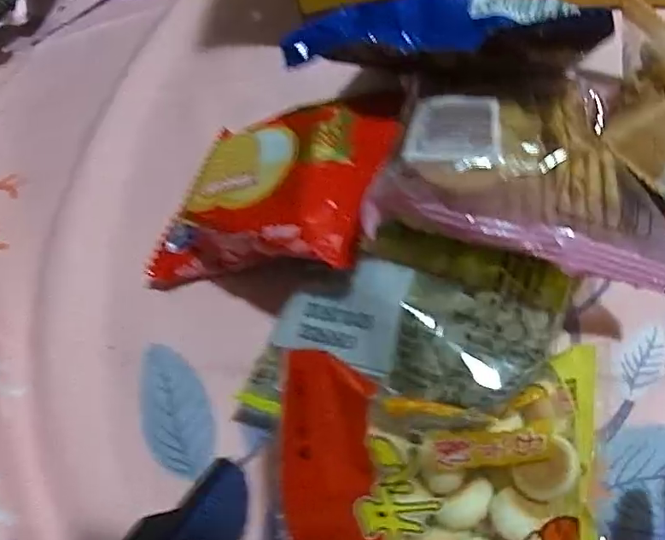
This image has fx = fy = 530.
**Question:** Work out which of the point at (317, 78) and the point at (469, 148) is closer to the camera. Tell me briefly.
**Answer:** The point at (469, 148), it seems.

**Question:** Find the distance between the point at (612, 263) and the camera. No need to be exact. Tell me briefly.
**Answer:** Looks like 11 centimetres.

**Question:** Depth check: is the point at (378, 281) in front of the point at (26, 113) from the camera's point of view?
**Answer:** yes

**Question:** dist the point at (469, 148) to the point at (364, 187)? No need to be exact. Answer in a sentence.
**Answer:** It comes to 3 centimetres.

